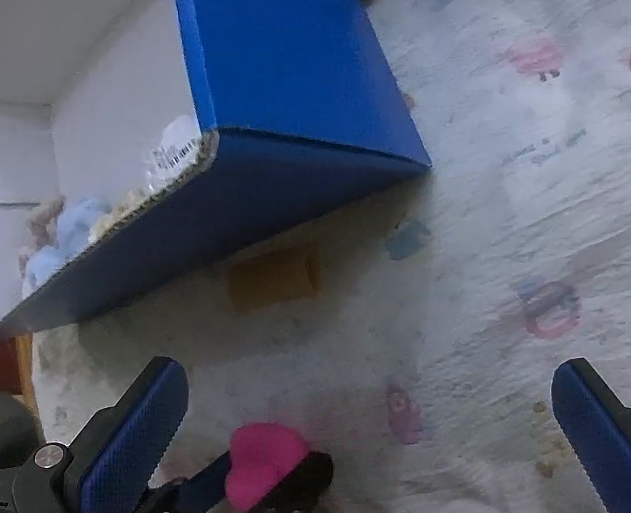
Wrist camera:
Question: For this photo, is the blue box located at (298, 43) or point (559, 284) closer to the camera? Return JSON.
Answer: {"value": "blue box located at (298, 43)"}

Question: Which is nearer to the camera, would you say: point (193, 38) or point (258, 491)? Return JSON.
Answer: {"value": "point (193, 38)"}

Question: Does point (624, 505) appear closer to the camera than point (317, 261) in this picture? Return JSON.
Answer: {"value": true}

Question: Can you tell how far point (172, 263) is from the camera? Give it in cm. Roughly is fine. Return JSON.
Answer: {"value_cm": 18}

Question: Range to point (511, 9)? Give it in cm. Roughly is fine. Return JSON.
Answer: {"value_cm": 15}

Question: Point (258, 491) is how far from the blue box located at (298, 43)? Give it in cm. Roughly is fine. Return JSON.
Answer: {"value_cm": 17}

